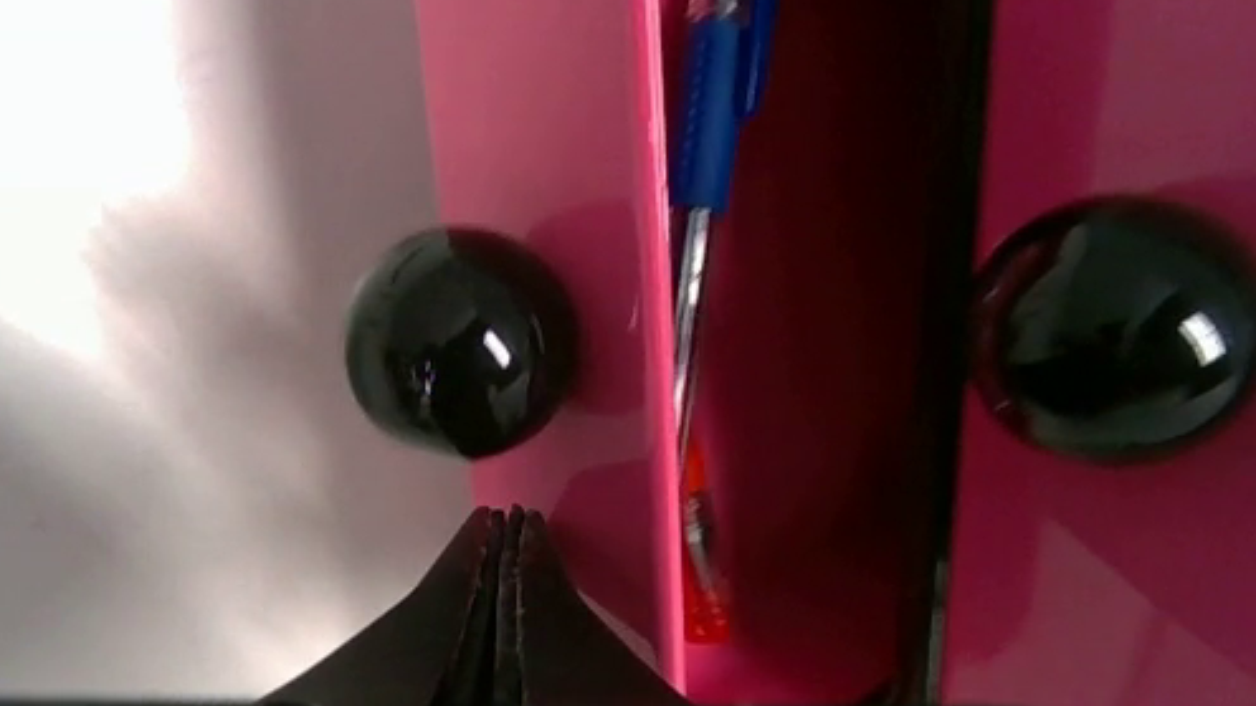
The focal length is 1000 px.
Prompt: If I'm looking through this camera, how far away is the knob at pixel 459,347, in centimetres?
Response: Close to 11.9 cm.

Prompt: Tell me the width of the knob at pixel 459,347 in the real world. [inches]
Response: About 1.1 in, judging by the image.

